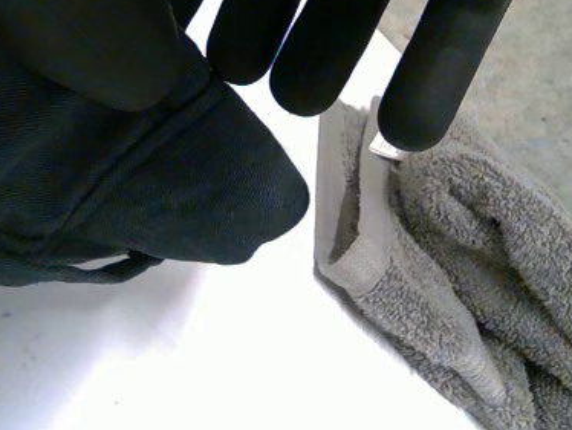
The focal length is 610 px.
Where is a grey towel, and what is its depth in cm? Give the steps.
Position in the image: (456, 254)
Opposite edges: (401, 353), (556, 203)
Apparent span = sqrt((556 - 401)**2 + (353 - 203)**2) = 216 px
Physical span ~ 10.3 cm
Depth = focal length * physical span / apparent span = 610 * 10.3 / 216 = 29.1 cm
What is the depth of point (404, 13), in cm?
66.4
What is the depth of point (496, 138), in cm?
69.7
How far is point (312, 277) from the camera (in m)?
0.27
